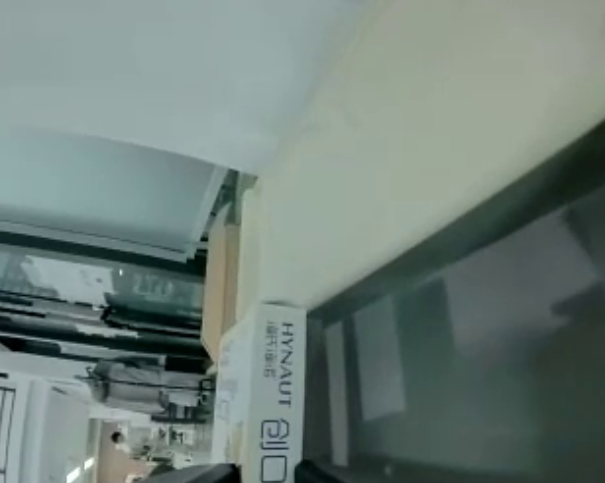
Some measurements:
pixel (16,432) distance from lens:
7.7 ft
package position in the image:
(275,403)
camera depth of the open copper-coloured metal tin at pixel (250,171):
not found
